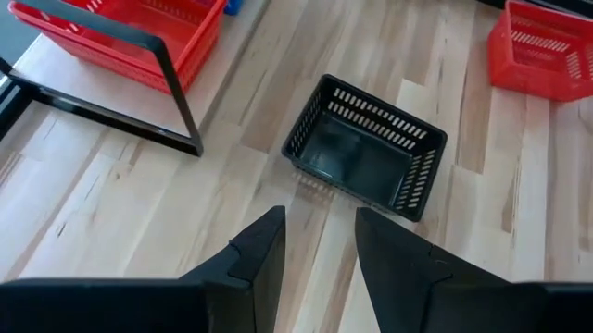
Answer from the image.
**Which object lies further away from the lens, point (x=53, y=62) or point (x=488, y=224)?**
point (x=488, y=224)

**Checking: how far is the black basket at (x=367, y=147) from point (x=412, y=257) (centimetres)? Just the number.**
32.3

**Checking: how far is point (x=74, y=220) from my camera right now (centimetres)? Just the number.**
31.1

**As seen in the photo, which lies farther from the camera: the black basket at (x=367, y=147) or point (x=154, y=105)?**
black basket at (x=367, y=147)

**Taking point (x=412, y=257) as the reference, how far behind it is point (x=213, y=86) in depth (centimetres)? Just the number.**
26.5

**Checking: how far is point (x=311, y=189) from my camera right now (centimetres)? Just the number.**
35.7

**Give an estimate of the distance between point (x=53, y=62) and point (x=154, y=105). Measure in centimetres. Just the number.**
11.9

